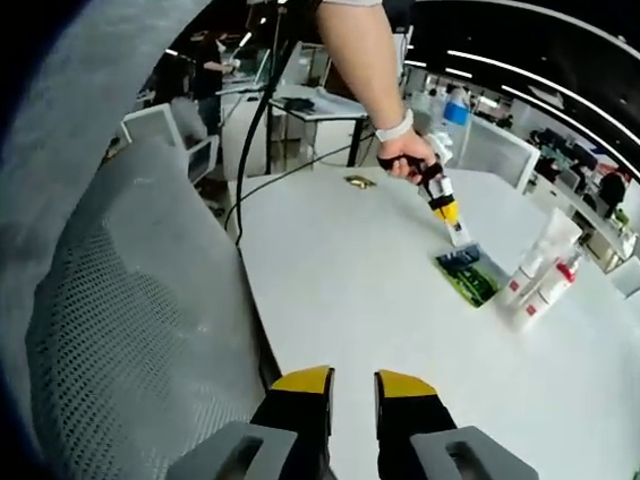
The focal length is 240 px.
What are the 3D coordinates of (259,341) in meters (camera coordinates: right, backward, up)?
(-0.077, -0.271, -0.123)

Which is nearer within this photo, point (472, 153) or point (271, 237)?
point (271, 237)

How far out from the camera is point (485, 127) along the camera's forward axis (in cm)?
89.7

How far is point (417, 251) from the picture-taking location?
0.384 meters

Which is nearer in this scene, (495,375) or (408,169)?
(495,375)

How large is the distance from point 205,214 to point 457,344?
0.374m

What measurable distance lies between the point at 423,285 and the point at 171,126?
1241mm

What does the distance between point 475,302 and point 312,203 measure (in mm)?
344

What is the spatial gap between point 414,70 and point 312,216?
5.627 m

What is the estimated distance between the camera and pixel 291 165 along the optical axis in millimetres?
2141

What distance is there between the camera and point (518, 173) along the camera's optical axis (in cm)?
87.0

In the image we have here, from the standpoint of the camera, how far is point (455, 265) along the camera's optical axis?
0.360 meters

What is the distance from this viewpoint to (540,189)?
145.3 cm

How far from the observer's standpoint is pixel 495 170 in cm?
98.0

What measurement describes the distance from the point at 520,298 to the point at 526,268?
0.156ft

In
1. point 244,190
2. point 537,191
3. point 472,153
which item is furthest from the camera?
point 537,191

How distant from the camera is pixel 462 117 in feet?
7.338

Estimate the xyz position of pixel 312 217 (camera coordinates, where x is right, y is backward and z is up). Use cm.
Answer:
(-1.4, -43.1, 4.0)

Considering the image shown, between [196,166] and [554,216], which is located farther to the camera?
[196,166]

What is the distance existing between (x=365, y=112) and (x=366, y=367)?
71.7 centimetres

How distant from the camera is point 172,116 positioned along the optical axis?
92.3 cm

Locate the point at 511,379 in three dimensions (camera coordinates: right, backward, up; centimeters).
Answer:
(24.8, -19.9, -18.3)

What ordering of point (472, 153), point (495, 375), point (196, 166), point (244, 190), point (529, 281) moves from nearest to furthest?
point (495, 375) < point (529, 281) < point (244, 190) < point (472, 153) < point (196, 166)
